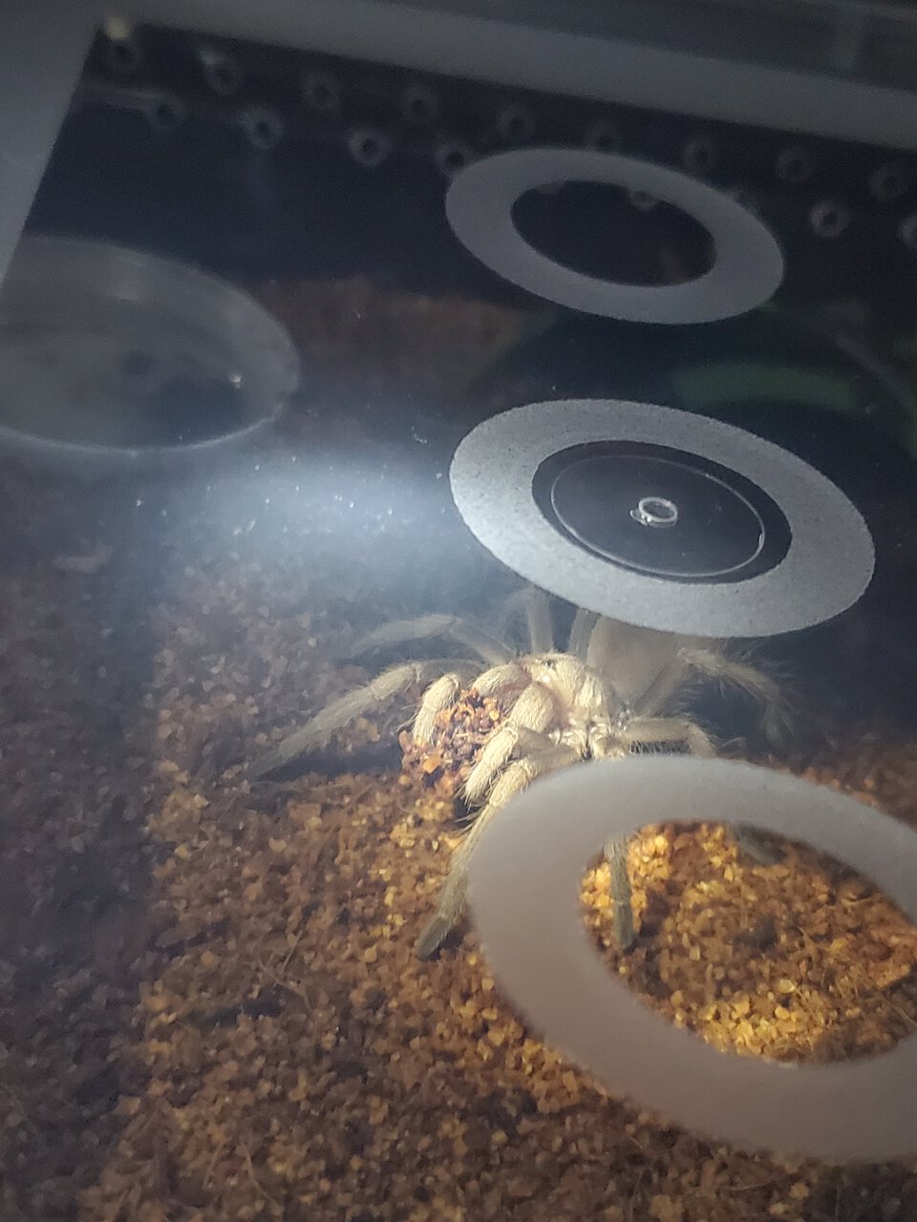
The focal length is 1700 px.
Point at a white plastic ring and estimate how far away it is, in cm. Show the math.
Position in the image: (651, 598)
Edge pixels: (450, 470), (868, 576)
Apparent span = √((868 - 450)² + (576 - 470)²) = 431 px
Actual span ≈ 7.4 cm
Depth = focal length × actual span / apparent span = 1700 × 7.4 / 431 = 29.2 cm
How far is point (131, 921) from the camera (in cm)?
23.6
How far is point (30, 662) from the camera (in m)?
0.26
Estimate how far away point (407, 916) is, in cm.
24.3
